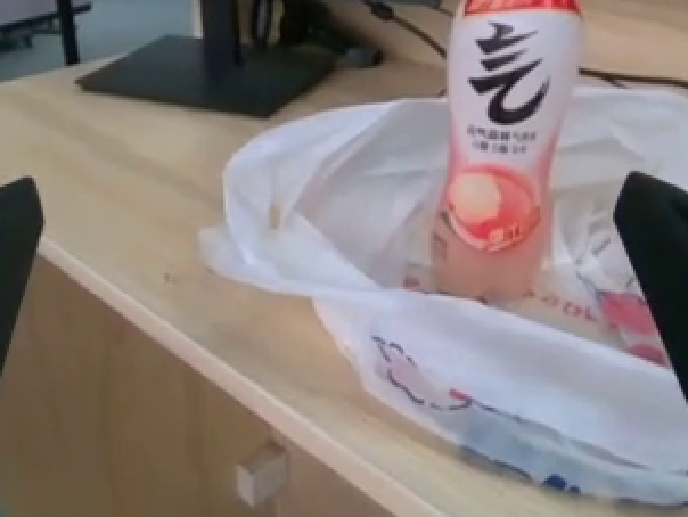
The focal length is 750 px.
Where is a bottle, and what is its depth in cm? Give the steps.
Position in the image: (513, 62)
Edges: (447, 94), (565, 109)
Apparent size = sqrt((565 - 447)^2 + (109 - 94)^2) = 119 px
Actual size ≈ 5.8 cm
Distance from the camera = focal length * actual size / apparent size = 750 * 5.8 / 119 = 36.6 cm
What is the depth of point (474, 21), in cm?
36.3
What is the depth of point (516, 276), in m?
0.419
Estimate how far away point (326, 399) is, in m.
0.362
